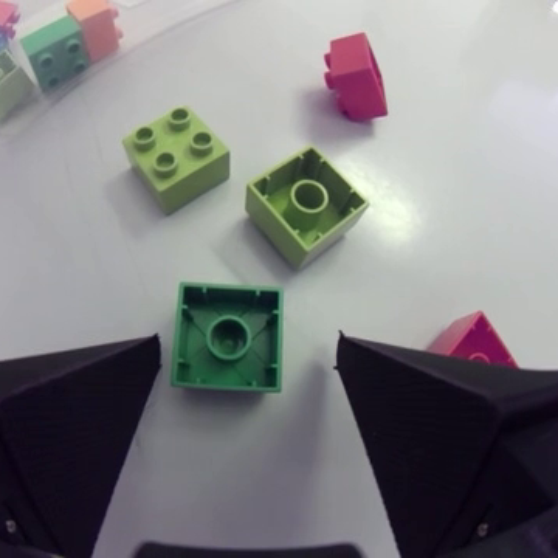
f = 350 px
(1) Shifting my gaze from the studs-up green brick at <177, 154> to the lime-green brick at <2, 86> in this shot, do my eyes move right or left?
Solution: left
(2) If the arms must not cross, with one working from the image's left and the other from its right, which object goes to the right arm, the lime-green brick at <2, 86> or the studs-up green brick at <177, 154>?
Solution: the studs-up green brick
